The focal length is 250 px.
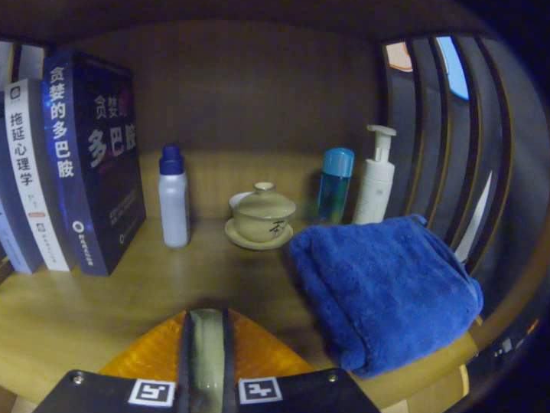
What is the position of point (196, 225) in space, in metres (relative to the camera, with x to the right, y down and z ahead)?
(-0.116, 0.032, 0.356)

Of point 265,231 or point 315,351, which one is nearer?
point 315,351

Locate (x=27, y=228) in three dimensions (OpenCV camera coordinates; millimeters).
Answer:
(-267, 24, 174)

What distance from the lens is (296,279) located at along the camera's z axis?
0.26 meters

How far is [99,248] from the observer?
0.20 m

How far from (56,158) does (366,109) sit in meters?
0.43

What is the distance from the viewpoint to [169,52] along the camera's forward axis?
0.894ft

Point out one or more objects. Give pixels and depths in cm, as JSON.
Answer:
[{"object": "dark blue cap", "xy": [172, 164], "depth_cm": 25.9}, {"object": "saucer", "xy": [255, 245], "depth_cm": 29.6}, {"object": "light wooden desk", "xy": [81, 309], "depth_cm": 16.0}]

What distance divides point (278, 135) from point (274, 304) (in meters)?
0.26

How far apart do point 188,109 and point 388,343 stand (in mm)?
374

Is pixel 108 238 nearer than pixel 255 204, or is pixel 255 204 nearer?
pixel 108 238

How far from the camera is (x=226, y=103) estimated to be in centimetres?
32.5

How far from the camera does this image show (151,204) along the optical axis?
0.35 metres

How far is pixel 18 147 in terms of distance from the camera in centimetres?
13.7

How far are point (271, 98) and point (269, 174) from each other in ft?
0.43

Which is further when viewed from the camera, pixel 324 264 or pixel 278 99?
pixel 278 99

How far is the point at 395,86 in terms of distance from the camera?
1.041 ft

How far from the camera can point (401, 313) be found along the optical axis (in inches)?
5.86
